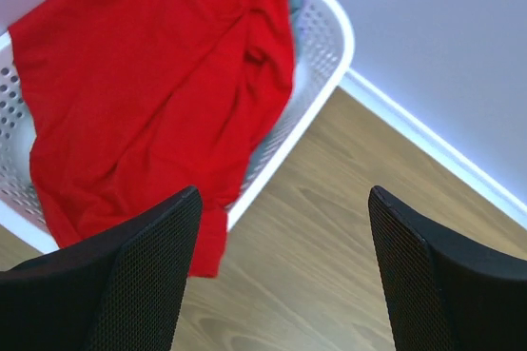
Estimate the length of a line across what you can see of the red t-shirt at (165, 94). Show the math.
True size ~ 22.9 cm
Edge pixels: (16, 68), (279, 115)
Size in pixels = sqrt((279 - 16)**2 + (115 - 68)**2) = 267 px
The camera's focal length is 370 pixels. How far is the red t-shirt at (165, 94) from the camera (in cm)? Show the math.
Depth = focal length * true size / size in pixels = 370 * 22.9 / 267 = 31.7 cm
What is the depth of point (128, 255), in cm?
8.8
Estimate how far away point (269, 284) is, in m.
0.382
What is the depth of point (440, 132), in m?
0.491
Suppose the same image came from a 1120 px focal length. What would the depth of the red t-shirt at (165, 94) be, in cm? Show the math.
Depth = focal length * true size / size in pixels = 1120 * 22.9 / 267 = 96.1 cm
